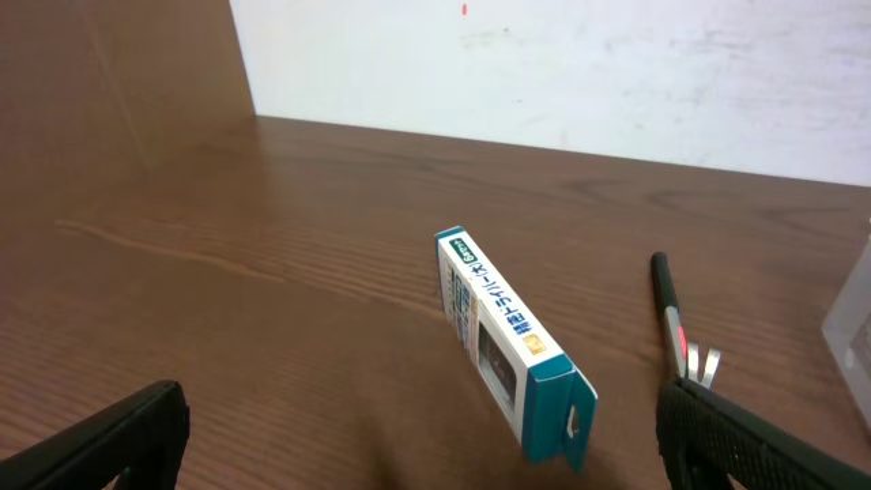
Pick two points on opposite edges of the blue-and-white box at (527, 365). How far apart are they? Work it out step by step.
Real size ≈ 16.0 cm
Endpoints: (448, 228), (583, 463)
Size in pixels = √((583 − 448)² + (463 − 228)²) = 271 px
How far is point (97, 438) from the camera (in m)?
0.07
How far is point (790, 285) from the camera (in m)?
0.37
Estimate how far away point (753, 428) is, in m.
0.07
